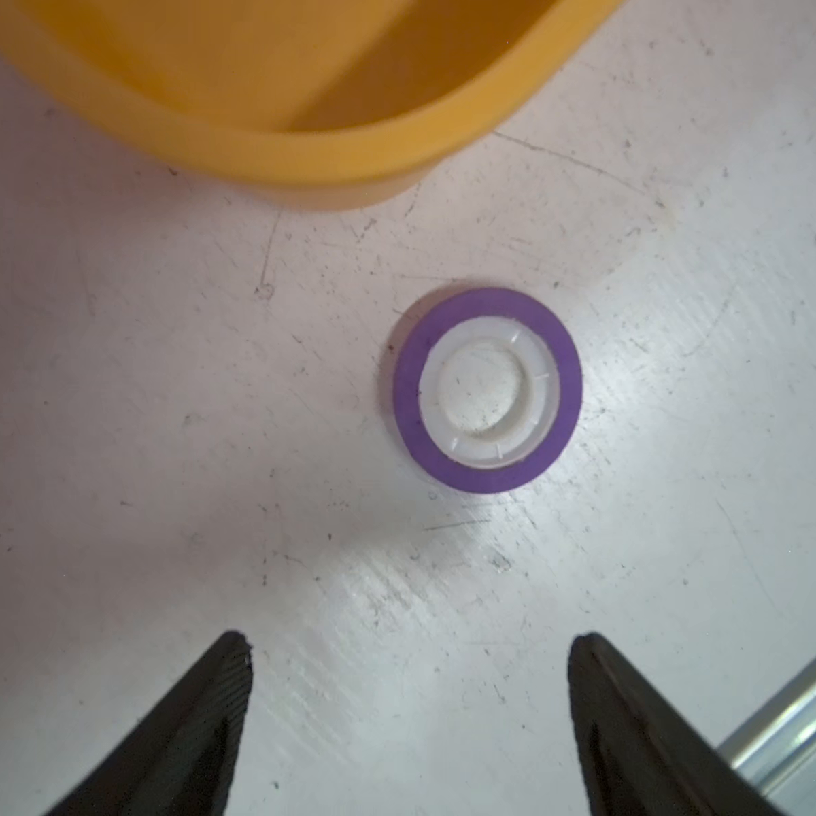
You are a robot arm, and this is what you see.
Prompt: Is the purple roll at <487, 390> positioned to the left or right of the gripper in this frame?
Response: right

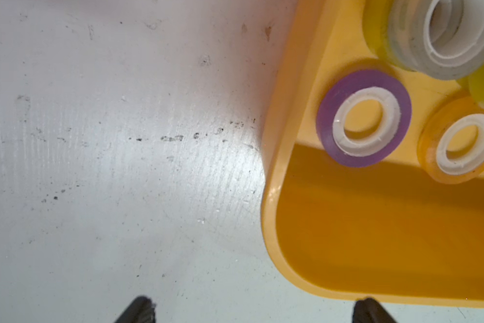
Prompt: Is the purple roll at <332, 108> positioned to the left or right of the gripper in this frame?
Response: right

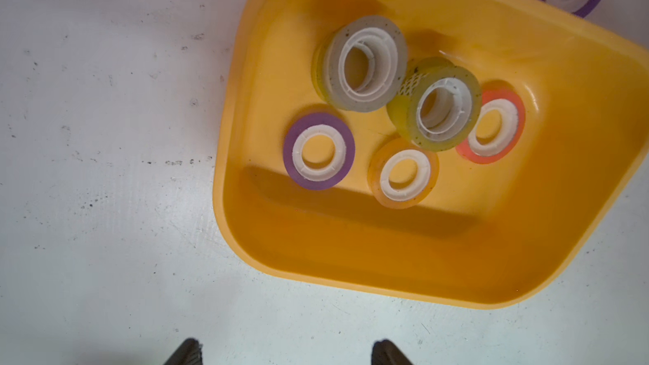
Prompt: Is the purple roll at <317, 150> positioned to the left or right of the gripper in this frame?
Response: right

